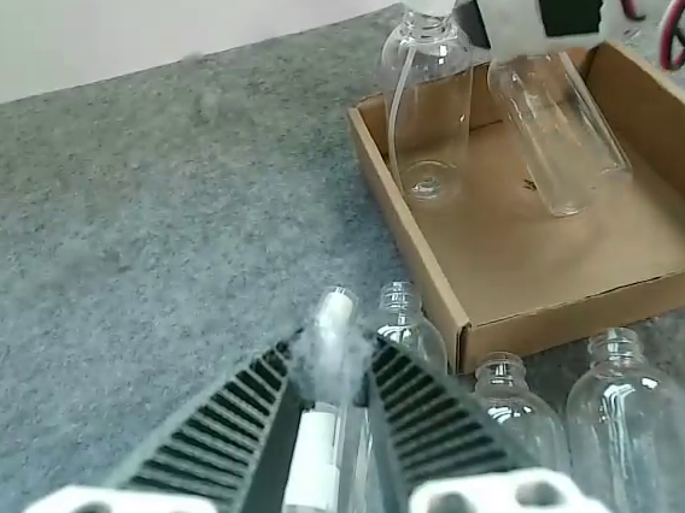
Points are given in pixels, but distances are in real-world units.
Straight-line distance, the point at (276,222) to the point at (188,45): 20 cm.
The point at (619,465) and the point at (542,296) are 8 cm apart.
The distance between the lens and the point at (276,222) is 31 cm.
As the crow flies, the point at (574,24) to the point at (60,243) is 29 cm.
